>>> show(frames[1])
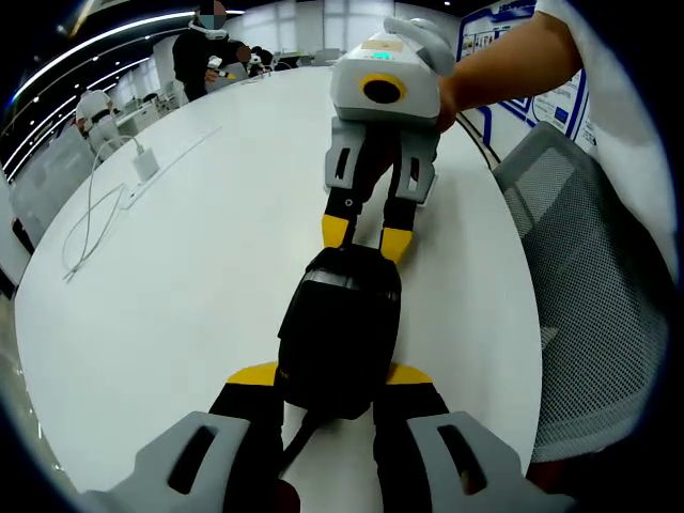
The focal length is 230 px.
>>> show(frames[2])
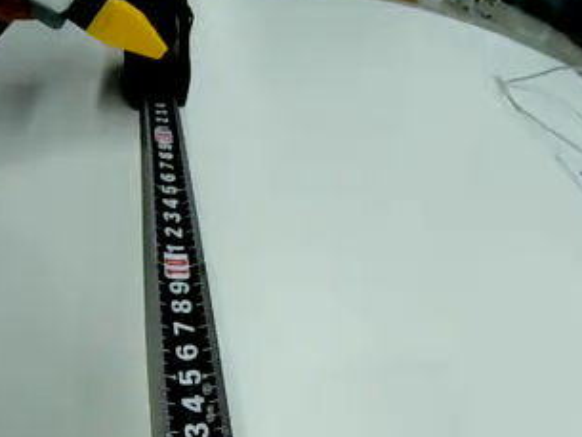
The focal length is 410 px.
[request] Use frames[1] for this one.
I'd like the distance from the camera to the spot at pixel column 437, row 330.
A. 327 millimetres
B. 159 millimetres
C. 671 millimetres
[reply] B
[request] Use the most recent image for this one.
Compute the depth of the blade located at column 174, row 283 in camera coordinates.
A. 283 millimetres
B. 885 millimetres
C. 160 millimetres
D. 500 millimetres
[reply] C
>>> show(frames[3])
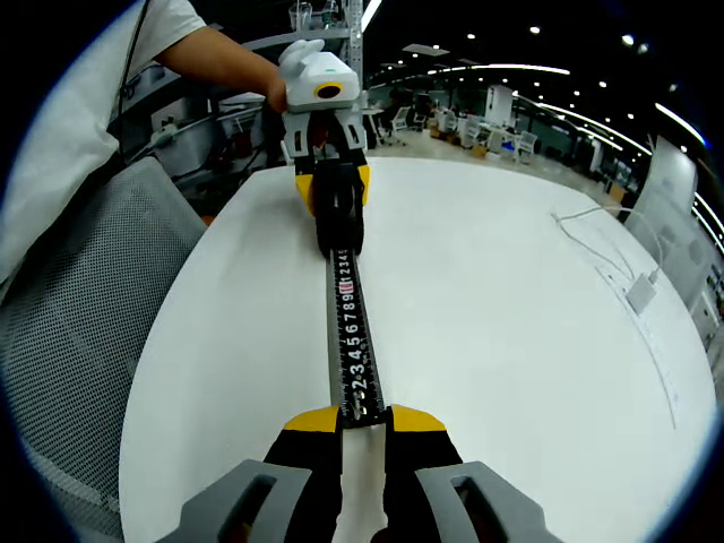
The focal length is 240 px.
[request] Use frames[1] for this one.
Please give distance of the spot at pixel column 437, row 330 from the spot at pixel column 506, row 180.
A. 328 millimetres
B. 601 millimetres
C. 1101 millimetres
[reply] A
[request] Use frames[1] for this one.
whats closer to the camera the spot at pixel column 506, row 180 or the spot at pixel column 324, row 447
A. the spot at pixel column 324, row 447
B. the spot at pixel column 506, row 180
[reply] A
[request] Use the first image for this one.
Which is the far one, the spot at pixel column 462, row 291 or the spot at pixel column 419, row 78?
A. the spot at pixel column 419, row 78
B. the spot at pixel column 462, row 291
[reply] B
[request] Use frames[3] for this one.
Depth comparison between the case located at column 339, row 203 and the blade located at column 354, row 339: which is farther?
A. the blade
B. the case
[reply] B
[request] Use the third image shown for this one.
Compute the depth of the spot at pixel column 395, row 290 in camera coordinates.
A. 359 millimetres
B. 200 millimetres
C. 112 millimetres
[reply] B
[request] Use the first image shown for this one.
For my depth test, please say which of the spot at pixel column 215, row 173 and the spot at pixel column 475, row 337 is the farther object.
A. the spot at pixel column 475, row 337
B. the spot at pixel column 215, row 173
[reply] B
